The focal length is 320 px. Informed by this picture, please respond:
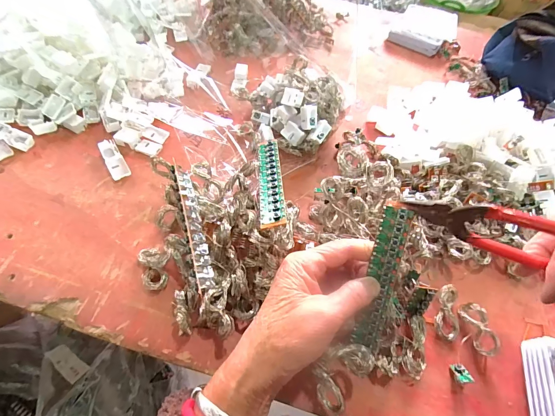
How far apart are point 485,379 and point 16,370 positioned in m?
0.677

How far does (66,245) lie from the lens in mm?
314

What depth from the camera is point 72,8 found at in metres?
0.471

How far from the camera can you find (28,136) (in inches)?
15.36

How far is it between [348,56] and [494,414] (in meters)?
0.511

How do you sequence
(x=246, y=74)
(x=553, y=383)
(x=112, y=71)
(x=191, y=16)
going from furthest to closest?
(x=191, y=16)
(x=246, y=74)
(x=112, y=71)
(x=553, y=383)

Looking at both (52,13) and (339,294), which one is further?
(52,13)

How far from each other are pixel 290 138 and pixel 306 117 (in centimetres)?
3.1

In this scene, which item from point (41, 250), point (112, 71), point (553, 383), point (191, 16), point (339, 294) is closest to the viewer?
point (339, 294)

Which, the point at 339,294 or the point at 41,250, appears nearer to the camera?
the point at 339,294

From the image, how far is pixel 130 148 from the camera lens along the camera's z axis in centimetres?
38.5

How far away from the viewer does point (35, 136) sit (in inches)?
15.47

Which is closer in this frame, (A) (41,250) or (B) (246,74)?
(A) (41,250)

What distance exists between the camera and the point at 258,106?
1.364 ft

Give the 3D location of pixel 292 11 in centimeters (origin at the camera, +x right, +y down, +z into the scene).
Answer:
(2.6, -33.6, 53.8)

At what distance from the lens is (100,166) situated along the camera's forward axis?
0.367 meters

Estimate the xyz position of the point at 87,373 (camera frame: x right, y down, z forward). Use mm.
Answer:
(-306, 266, 509)

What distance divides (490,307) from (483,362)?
2.25 inches

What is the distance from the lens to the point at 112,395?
50.1 centimetres

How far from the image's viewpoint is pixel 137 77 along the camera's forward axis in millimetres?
435

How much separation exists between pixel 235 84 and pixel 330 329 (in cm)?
37.9

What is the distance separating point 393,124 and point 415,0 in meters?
1.133

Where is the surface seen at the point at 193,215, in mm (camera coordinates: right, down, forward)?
(-74, 6, 278)
